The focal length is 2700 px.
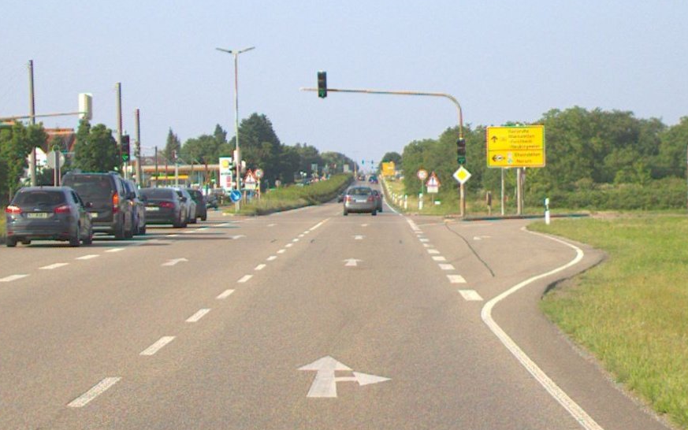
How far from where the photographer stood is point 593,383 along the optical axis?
68.0ft

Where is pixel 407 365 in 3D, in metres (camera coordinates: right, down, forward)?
(0.53, 1.26, 22.62)

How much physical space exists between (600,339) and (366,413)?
8.83 metres

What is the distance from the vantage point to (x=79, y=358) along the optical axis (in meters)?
23.0

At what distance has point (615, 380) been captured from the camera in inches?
821

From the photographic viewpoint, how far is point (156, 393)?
63.1ft

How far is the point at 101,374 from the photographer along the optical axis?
21283mm

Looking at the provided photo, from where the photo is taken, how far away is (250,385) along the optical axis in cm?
2021

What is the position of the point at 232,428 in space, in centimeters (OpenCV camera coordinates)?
(-69, 132, 1677)

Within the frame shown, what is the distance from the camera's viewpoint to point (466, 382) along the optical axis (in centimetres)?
2074

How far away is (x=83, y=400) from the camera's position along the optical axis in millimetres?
18665

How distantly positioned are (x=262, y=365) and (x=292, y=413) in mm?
4880

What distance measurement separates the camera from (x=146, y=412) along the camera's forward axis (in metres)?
17.8

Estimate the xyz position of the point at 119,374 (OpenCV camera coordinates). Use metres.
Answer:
(-1.76, 1.25, 21.21)

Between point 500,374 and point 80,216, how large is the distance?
4379 cm

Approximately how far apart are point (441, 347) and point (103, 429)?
8.88 metres
